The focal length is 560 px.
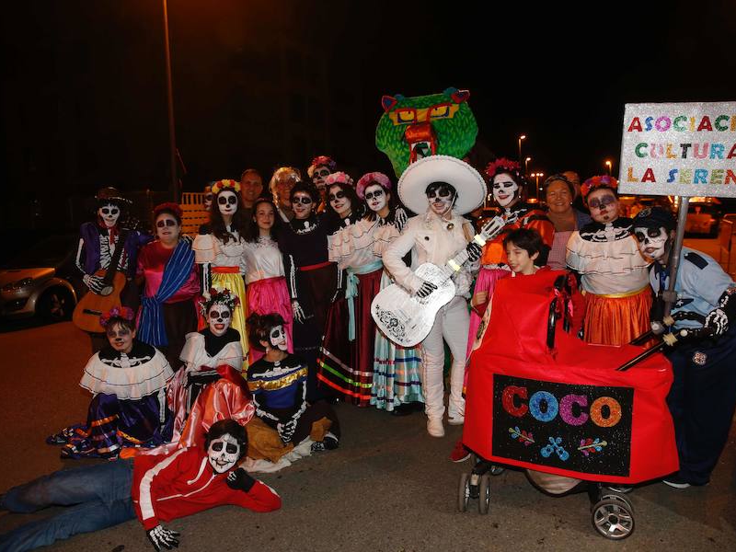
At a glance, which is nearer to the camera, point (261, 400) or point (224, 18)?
point (261, 400)

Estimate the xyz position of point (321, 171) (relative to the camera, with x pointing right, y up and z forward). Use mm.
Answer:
(-518, 1162, 6229)

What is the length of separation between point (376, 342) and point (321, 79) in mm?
34909

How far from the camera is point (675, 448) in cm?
289

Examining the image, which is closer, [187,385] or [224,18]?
[187,385]

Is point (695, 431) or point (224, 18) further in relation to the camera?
point (224, 18)

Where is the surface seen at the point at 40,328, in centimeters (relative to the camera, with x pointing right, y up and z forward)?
(-527, -85, 897)

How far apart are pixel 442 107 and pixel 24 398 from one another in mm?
5051

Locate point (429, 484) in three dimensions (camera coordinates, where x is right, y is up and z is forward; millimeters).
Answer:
(410, -1397, 3759)

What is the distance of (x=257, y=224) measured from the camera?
205 inches

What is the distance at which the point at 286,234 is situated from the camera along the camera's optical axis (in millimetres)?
5105

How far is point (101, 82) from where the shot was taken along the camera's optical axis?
2510cm

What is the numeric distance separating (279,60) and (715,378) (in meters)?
33.2

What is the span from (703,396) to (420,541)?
189 centimetres

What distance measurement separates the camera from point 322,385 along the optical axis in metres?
5.09

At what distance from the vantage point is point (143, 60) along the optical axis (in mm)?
24808

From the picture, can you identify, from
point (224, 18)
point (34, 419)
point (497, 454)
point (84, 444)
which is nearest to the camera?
point (497, 454)

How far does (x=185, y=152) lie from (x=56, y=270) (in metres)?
18.1

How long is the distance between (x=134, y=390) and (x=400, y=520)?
2269 millimetres

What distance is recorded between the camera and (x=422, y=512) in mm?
3426

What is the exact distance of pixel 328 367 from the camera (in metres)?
5.06

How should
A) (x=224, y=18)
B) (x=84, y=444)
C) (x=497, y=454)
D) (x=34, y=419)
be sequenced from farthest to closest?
1. (x=224, y=18)
2. (x=34, y=419)
3. (x=84, y=444)
4. (x=497, y=454)

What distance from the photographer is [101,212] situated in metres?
5.23
